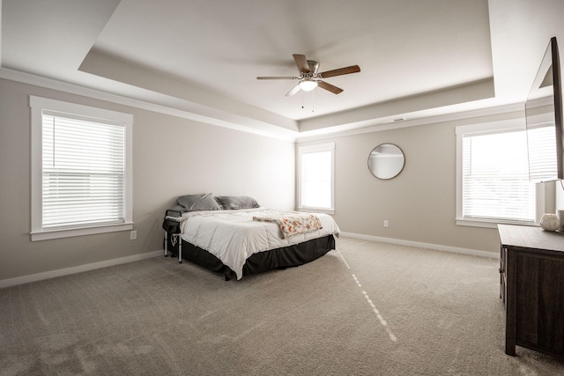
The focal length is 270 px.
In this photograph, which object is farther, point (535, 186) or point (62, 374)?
point (535, 186)

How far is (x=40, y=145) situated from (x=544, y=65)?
5.30 m

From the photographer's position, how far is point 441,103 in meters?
4.16

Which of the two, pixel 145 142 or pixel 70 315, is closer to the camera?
pixel 70 315

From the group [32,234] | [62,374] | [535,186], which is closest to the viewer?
[62,374]

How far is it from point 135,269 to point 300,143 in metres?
4.59

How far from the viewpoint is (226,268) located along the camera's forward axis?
319 cm

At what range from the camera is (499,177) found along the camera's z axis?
417 centimetres

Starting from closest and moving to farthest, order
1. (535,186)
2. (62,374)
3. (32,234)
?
(62,374) → (32,234) → (535,186)

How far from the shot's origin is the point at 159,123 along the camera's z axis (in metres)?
4.28

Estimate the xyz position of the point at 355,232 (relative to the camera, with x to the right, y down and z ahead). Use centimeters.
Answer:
(157, 96, 575)

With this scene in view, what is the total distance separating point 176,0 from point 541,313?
3459 mm

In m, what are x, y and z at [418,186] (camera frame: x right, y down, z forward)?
(2.50, -0.03, 4.93)

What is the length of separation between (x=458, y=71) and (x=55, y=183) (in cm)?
529

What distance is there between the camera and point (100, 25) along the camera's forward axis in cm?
215

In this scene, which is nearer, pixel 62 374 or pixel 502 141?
pixel 62 374

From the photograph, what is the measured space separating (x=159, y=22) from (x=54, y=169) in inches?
89.7

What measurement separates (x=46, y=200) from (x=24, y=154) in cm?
57

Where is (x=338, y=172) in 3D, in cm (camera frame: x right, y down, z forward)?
(128, -36, 604)

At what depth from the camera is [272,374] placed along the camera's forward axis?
5.34ft

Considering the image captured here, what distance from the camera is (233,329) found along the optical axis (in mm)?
2119

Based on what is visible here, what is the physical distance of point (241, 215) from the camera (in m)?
4.29

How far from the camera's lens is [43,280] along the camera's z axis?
318cm
